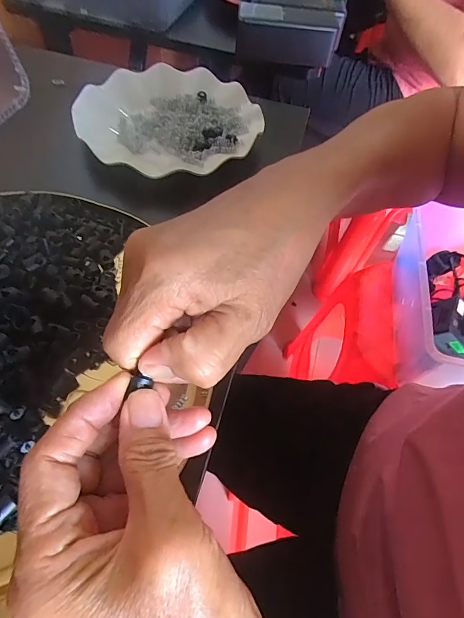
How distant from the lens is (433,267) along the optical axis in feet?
2.127

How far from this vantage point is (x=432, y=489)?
0.848 feet

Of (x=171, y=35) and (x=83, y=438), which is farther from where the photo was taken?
(x=171, y=35)

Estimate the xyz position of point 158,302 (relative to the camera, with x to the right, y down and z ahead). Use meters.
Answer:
(-0.030, -0.003, 0.159)

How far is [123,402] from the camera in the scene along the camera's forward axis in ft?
0.553

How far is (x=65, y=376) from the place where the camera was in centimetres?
25.5

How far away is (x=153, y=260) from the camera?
0.515ft

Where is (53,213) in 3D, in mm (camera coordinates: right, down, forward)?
(-148, -79, 320)

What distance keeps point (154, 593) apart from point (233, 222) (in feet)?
0.451

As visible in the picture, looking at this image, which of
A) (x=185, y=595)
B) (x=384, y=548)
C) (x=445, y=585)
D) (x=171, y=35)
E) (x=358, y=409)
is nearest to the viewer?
(x=185, y=595)

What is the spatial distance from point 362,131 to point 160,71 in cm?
31.3

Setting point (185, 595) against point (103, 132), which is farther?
point (103, 132)

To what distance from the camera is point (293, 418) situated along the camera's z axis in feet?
1.664

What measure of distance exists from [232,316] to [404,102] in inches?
9.35

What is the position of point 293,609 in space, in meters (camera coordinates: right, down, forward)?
(0.060, 0.292, 0.376)

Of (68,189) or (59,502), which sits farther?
(68,189)

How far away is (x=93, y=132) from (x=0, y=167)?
0.247 meters

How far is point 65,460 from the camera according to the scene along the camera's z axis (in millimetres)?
150

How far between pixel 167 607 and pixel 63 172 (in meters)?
0.554

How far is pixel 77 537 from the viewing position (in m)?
0.136

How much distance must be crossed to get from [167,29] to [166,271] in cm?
55.8

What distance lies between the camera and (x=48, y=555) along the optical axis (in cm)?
12.9

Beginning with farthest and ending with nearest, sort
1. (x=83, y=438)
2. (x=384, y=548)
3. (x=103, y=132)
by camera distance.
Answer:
1. (x=103, y=132)
2. (x=384, y=548)
3. (x=83, y=438)
